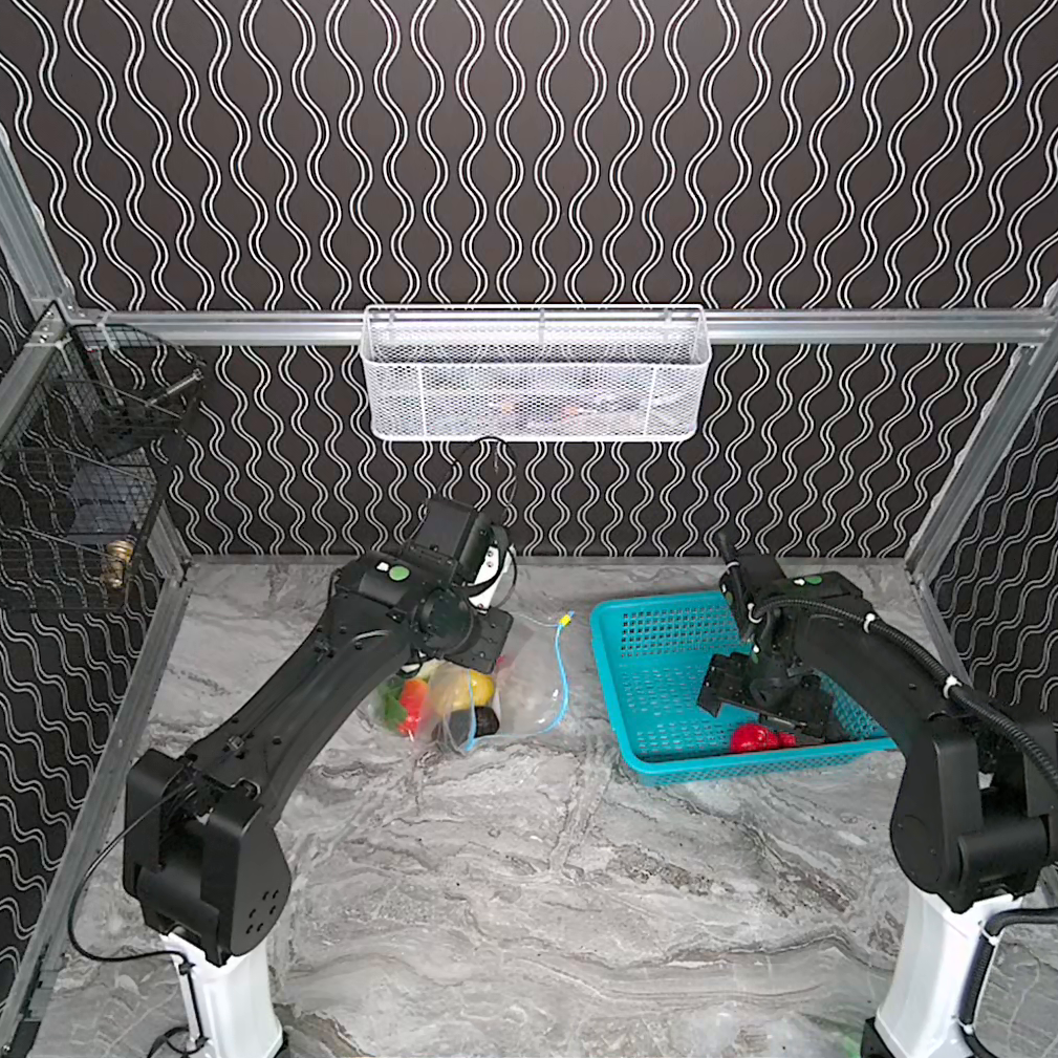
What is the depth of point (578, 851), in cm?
93.4
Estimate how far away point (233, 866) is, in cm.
46.6
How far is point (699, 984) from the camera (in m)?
0.840
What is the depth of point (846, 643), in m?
0.643
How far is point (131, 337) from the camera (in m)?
0.935
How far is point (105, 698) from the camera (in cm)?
108.8
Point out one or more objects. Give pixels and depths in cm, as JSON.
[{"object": "orange red toy pepper", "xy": [415, 705], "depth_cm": 98.4}]
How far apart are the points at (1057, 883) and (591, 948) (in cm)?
59.2
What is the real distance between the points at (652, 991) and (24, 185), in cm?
109.3
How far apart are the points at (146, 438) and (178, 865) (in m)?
0.613
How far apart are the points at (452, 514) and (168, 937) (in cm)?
38.6
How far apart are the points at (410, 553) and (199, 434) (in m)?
0.586
